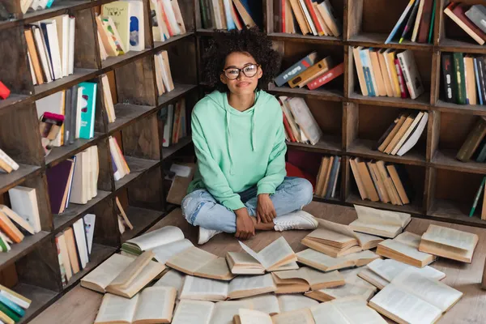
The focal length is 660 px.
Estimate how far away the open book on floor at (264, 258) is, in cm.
269.5
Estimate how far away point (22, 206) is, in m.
2.596
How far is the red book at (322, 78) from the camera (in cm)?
335.0
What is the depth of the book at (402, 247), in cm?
277.7
